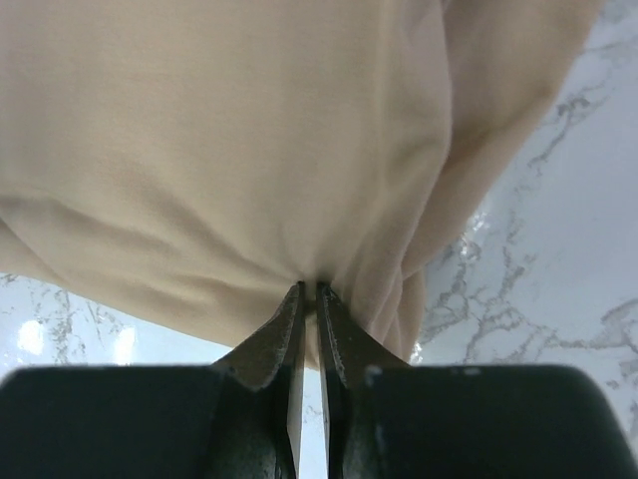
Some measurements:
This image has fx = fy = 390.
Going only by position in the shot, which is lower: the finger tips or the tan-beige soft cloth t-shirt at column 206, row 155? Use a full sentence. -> The finger tips are lower in the shot.
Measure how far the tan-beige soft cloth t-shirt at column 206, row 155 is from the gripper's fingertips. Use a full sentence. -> The distance from the fingertips to the tan-beige soft cloth t-shirt is 6.4 cm.
